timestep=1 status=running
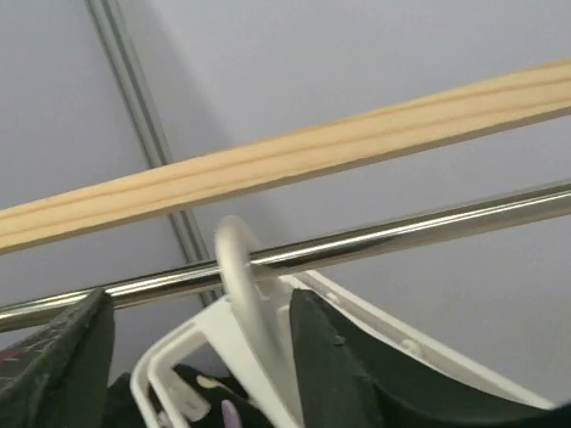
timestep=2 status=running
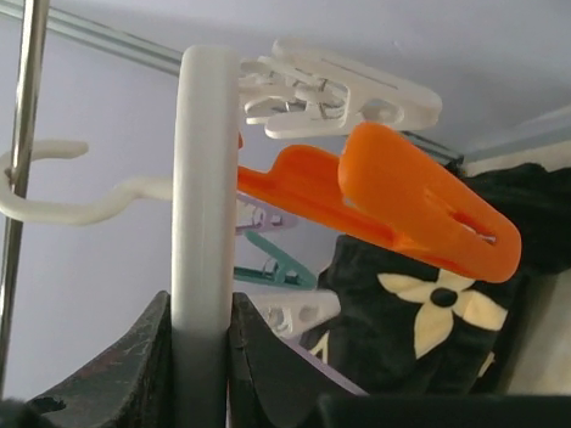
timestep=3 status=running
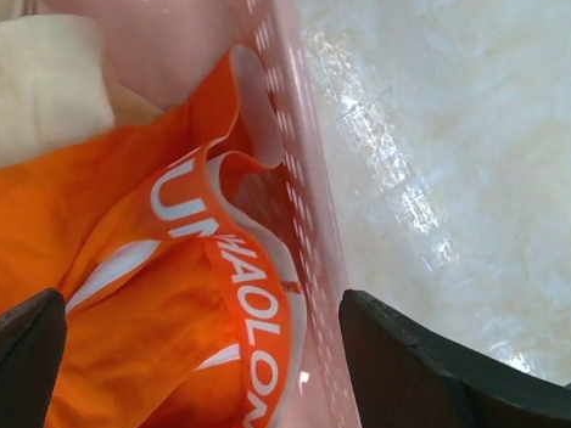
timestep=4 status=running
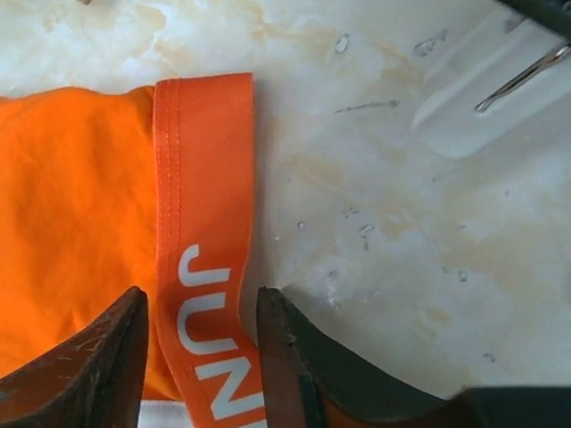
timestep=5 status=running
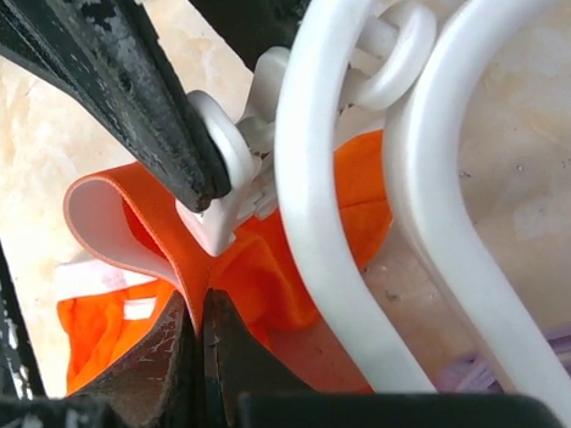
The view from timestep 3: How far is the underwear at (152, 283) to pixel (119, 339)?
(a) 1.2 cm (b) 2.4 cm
(b)
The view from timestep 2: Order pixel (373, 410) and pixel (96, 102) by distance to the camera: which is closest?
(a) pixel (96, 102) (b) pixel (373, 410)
(b)
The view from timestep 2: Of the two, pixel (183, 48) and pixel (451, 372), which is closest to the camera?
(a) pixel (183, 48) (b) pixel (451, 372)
(b)
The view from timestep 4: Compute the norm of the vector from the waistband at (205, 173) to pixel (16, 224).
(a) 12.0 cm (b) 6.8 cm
(b)
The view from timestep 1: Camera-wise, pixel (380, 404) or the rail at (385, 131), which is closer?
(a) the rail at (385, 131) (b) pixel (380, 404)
(b)
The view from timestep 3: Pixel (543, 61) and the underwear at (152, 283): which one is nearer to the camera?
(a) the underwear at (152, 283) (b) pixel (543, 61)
(a)
